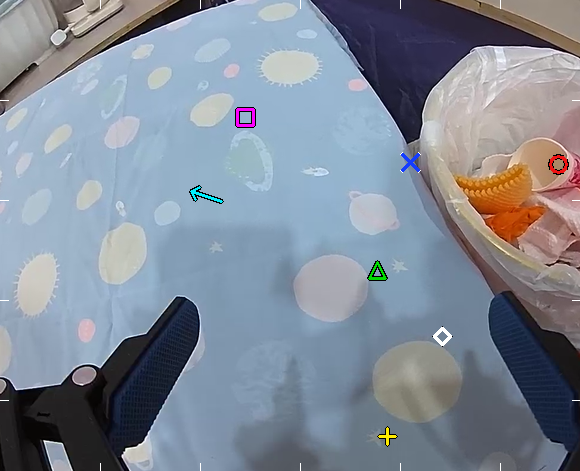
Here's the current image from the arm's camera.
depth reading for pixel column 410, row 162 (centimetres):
27.4
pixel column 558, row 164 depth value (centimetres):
27.4
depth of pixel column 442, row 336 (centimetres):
20.8
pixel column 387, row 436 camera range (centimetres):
18.5
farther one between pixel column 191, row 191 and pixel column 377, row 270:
pixel column 191, row 191
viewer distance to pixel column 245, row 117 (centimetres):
32.8
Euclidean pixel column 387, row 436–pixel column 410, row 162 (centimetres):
20.2
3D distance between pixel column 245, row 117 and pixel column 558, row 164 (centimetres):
30.4
